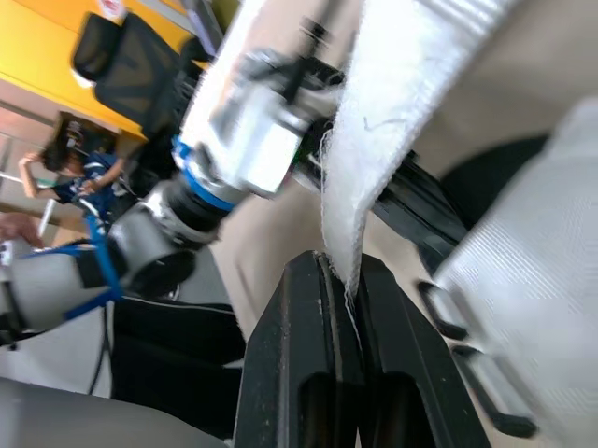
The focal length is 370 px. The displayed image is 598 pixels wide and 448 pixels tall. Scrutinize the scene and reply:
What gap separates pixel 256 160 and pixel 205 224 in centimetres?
15.0

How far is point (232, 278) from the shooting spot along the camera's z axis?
1.267 ft

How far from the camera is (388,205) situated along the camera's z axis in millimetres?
183

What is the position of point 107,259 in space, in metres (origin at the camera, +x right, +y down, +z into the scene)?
(-0.159, 0.027, 0.299)

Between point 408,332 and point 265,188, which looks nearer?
point 408,332

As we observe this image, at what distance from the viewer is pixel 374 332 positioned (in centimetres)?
6.2

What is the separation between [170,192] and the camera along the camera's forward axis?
0.946 feet

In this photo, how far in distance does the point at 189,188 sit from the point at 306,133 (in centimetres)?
13.9

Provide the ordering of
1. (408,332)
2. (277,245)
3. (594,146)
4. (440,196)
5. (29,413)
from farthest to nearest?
(277,245) → (29,413) → (440,196) → (594,146) → (408,332)

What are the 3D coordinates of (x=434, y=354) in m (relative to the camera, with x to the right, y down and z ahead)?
(0.023, 0.021, 0.061)

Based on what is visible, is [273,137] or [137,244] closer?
[273,137]

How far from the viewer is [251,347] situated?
0.064m

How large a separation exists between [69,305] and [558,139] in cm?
33.9

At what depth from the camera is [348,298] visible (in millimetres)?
71

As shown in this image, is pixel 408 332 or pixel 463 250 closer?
pixel 408 332

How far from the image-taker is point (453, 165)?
0.198 metres

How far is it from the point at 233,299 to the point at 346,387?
327mm

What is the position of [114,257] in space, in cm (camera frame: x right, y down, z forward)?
(-15.5, 2.5, 30.3)

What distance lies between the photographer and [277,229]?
34.5 cm

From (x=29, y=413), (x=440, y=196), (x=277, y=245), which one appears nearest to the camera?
(x=440, y=196)

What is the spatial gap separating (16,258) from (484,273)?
335 mm

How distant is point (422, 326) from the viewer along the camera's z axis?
6.5 centimetres

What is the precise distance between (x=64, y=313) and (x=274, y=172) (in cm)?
23.8
